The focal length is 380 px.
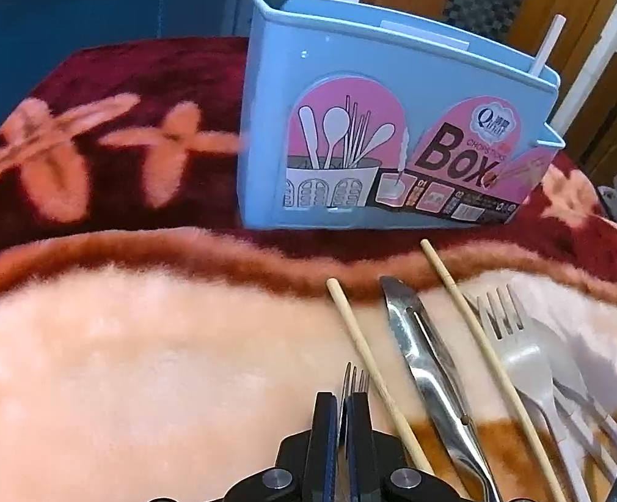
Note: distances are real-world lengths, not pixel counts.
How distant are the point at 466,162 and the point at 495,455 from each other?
14.0 centimetres

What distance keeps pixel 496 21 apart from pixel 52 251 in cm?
144.5

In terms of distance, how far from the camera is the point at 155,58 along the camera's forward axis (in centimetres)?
32.2

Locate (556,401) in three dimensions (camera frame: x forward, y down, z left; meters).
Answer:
(0.138, 0.067, -0.116)

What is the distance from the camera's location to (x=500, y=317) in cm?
16.5

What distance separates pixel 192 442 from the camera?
0.113 meters

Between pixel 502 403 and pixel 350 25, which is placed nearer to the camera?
pixel 350 25

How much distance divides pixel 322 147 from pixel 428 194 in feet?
0.218

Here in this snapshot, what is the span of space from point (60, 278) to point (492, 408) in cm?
19.9

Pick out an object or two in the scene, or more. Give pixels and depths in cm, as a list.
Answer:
- metal fork (357, 380): 13.8 cm
- plush blanket (109, 353): 12.7 cm
- metal knife (427, 359): 14.6 cm
- white stick (546, 44): 18.8 cm
- blue utensil box (384, 120): 15.1 cm

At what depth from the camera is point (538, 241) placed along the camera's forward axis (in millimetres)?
225

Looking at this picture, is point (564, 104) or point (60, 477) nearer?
point (60, 477)

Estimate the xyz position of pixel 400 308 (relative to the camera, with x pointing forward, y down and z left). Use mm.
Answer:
(163, 25, -41)

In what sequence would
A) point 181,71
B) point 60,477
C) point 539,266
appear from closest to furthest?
point 60,477
point 539,266
point 181,71

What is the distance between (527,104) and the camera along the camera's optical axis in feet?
0.507

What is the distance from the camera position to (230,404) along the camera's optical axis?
0.124 m

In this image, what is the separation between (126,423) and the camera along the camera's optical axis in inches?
4.40

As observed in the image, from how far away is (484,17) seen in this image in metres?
1.053
